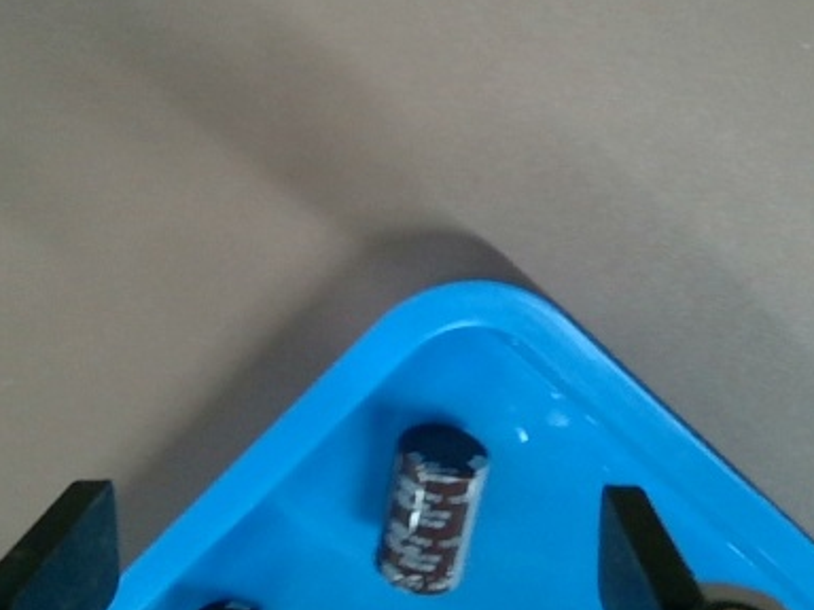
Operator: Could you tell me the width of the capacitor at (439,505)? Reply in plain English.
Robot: The capacitor at (439,505) is roughly 27 millimeters across.
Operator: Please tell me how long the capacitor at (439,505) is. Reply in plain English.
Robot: Judging from the image, the capacitor at (439,505) is about 54 millimeters long.
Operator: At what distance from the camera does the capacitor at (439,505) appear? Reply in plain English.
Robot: The capacitor at (439,505) sits 249 millimeters from the camera.
